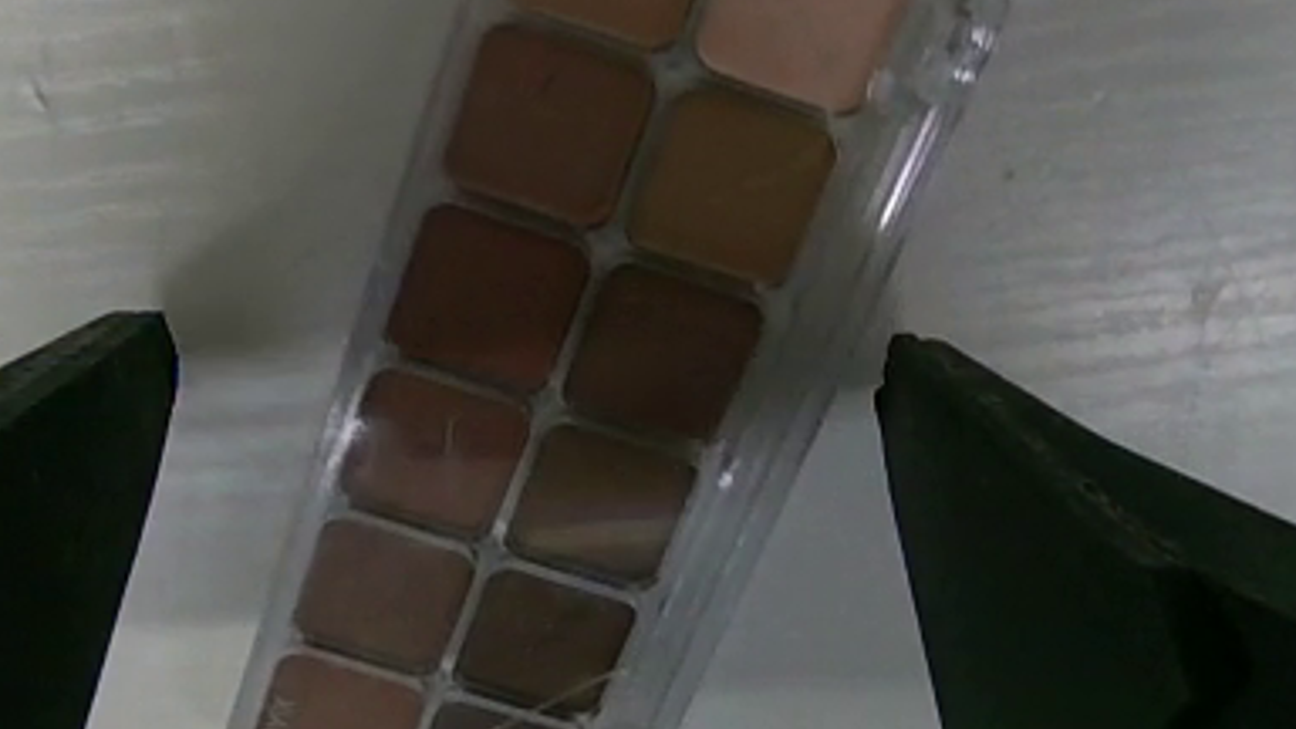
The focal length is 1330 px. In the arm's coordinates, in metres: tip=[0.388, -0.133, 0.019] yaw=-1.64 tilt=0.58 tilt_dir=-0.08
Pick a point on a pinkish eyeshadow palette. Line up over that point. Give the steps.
Pinkish eyeshadow palette: pixel (605, 349)
Spot straight below the gripper: (516, 351)
Gap right in the image ≈ 0.011 m
Gap up in the image ≈ 0.001 m
Image right, in the arm's axes = (cos(yaw), sin(yaw)) = (cos(-1.64), sin(-1.64)) = (-0.069, -0.998)
Image up, in the arm's axes = (-sin(yaw), cos(yaw)) = (0.998, -0.069)
Move = gap right · image right + gap up · image up = 0.011 · (-0.069, -0.998) + 0.001 · (0.998, -0.069) = (0.000, -0.011) m
Target = tip + move = (0.388, -0.133) + (0.000, -0.011) = (0.388, -0.144) m
Distance to move = √(0.000² + (-0.011)²) = 0.011 m
Already lined up (within 0.02 m)? 0.011 < 0.02, so yes
